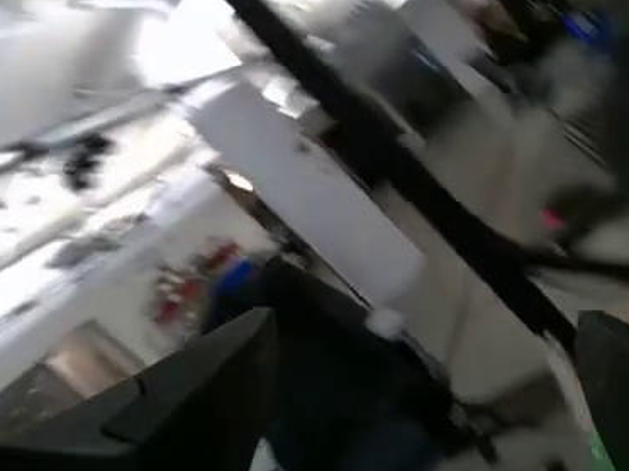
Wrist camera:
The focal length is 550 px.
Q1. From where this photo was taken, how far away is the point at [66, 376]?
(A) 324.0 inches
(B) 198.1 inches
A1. B

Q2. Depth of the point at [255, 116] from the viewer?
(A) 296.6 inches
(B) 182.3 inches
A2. B

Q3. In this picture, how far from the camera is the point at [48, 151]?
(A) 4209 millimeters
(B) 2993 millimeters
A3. B

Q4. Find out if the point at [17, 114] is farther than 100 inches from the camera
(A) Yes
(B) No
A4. A

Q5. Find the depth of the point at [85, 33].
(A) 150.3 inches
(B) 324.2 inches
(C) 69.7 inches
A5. A

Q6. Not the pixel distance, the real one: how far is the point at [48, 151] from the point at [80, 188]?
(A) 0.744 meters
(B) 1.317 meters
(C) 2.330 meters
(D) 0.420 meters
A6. C

